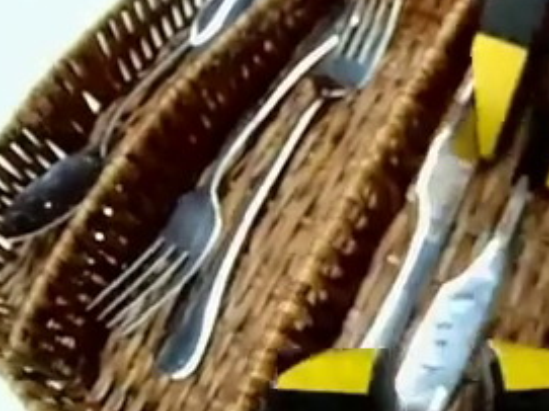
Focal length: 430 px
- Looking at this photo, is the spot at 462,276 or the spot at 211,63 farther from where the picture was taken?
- the spot at 211,63
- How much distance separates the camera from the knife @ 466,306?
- about 13.9 centimeters
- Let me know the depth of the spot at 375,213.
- about 14.3 centimeters
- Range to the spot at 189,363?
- about 15.1 centimeters
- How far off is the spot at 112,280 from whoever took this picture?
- about 16.4 centimeters
